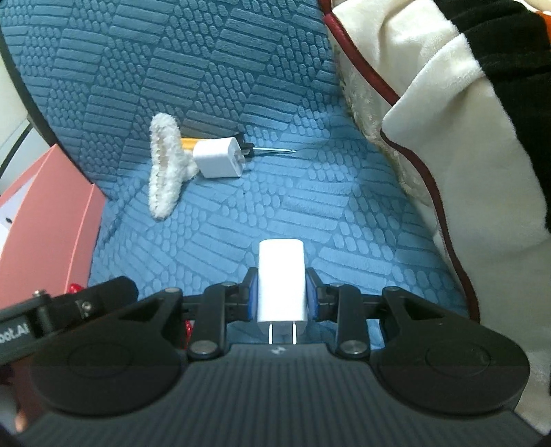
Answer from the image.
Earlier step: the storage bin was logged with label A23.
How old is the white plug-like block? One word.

Unknown

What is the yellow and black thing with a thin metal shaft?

A screwdriver

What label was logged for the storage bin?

The storage bin was logged with label A23.

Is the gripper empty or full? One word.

Unsure

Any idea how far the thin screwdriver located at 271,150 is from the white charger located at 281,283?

20.9 cm

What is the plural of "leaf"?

The plural of "leaf" is "leaves".

